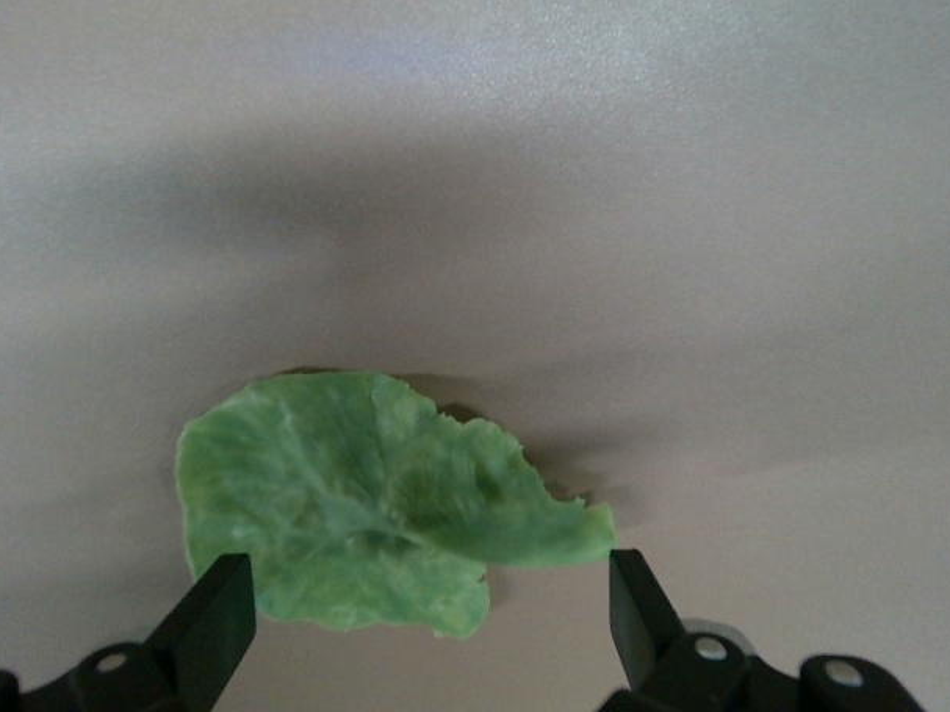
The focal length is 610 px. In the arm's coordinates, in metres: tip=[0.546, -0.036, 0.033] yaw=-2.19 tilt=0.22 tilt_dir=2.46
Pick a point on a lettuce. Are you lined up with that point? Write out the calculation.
Lettuce: at (371, 518)
Going straight down, the gripper lands at: (440, 488)
Gap right in the picture ≈ -0.024 m
Gap up in the picture ≈ -0.015 m
Picture right, in the arm's axes = (cos(yaw), sin(yaw)) = (cos(-2.19), sin(-2.19)) = (-0.580, -0.814)
Picture up, in the arm's axes = (-sin(yaw), cos(yaw)) = (0.814, -0.580)
Move = gap right × picture right + gap up × picture up = -0.024 × (-0.580, -0.814) + (-0.015) × (0.814, -0.580) = (0.002, 0.028) m
Target = tip + move = (0.546, -0.036) + (0.002, 0.028) = (0.548, -0.008) m
Length of the move = √(0.002² + 0.028²) = 0.028 m
Lined up (within 0.02 m)? 0.028 ≥ 0.02, so no
